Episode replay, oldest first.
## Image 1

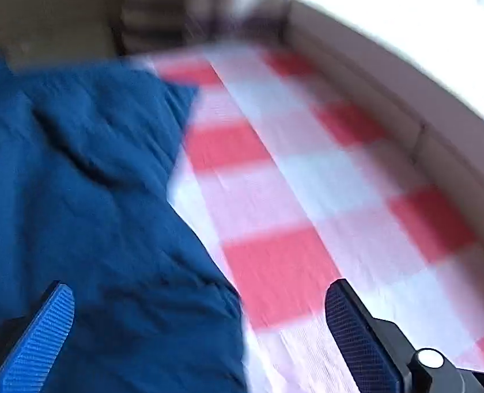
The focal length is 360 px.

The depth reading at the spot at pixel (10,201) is 160 mm.
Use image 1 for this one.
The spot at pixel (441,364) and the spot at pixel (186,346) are 93 mm apart.
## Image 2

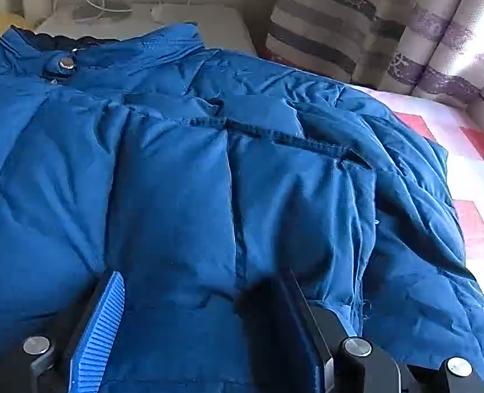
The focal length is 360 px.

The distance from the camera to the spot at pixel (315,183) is 142 mm.
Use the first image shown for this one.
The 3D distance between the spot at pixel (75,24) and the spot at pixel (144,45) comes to 351 mm.
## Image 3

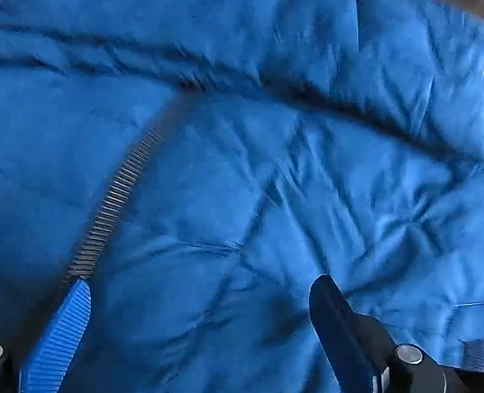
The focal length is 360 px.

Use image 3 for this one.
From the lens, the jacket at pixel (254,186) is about 154 mm away.
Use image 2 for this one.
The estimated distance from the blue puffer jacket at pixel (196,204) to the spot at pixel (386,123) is 159 mm.
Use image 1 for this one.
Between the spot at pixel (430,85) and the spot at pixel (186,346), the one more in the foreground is the spot at pixel (186,346).
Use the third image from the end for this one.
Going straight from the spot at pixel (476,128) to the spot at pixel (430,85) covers 50 mm.
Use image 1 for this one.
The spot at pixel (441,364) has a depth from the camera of 70 mm.
